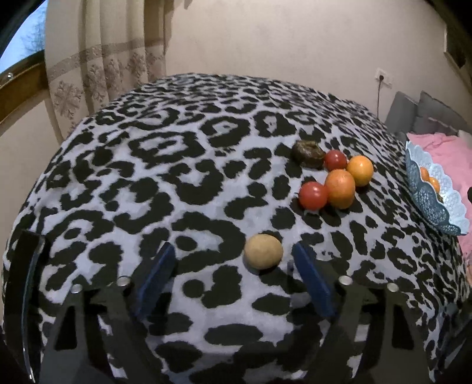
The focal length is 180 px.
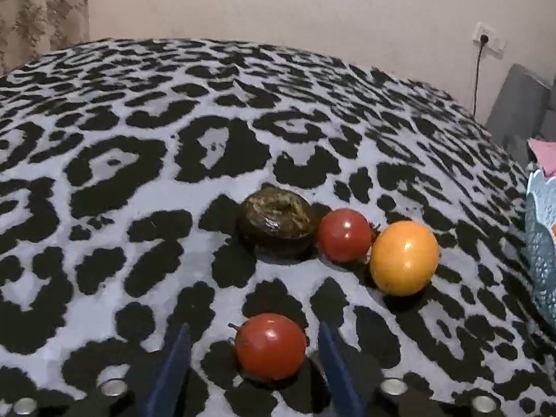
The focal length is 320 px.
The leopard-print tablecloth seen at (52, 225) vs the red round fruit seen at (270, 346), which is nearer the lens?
Between the leopard-print tablecloth seen at (52, 225) and the red round fruit seen at (270, 346), the one closer to the camera is the red round fruit.

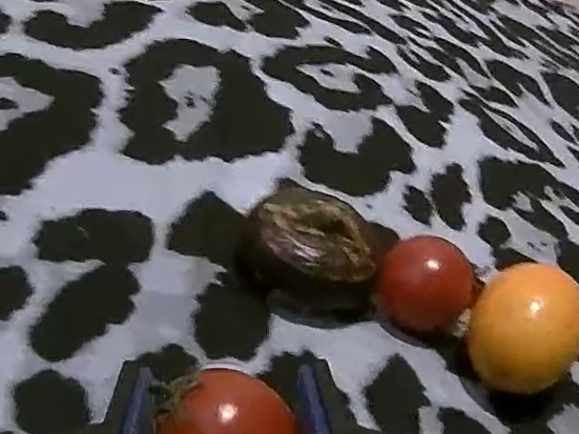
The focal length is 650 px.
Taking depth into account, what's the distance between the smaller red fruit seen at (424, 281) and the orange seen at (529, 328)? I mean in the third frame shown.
Taking depth into account, the smaller red fruit seen at (424, 281) and the orange seen at (529, 328) are 3.4 cm apart.

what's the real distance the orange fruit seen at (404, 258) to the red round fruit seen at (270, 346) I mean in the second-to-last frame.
The Euclidean distance from the orange fruit seen at (404, 258) to the red round fruit seen at (270, 346) measures 7.9 cm.

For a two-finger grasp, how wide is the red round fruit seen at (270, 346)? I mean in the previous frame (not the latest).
The red round fruit seen at (270, 346) measures 2.8 cm across.

